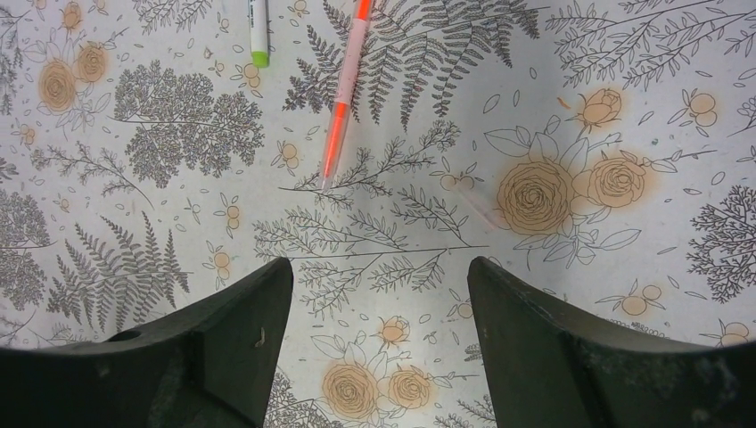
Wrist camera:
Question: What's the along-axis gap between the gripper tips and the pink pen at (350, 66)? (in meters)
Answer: 0.134 meters.

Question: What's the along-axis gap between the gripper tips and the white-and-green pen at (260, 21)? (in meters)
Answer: 0.169 meters.

